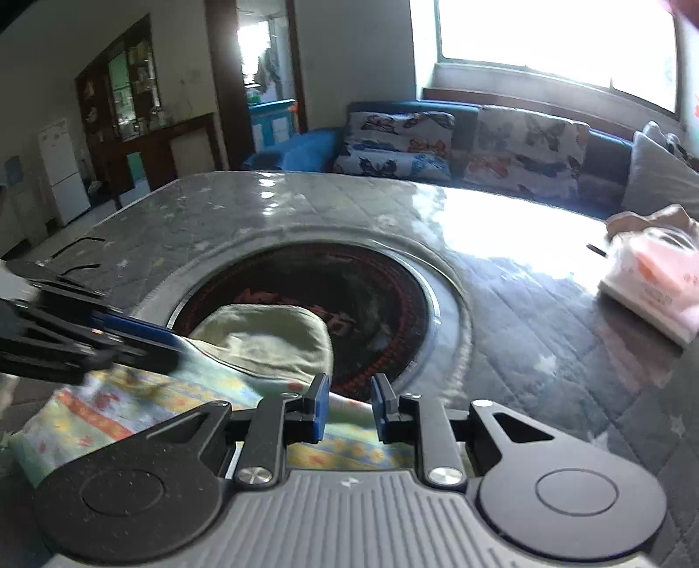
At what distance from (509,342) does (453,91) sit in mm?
2265

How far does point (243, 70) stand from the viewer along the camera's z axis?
2459 millimetres

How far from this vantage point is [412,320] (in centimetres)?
27.6

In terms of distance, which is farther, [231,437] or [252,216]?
[252,216]

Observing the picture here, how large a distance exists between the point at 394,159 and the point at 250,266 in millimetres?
1517

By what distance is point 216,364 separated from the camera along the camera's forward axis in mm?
223

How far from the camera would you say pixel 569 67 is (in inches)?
66.90

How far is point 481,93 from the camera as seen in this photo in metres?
1.79

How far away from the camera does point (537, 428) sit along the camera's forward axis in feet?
0.22

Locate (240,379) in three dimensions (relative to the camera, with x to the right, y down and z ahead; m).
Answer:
(-0.078, 0.055, 0.214)

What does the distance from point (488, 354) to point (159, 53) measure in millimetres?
4055

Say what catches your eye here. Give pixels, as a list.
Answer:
- tissue pack (651, 275)

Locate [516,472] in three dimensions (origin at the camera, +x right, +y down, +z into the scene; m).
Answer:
(0.033, 0.034, 0.053)

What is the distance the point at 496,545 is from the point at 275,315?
24.2 centimetres

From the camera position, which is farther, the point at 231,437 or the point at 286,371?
the point at 286,371

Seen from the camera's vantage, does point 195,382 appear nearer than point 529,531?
No

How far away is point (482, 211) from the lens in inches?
17.55

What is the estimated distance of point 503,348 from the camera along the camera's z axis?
242mm
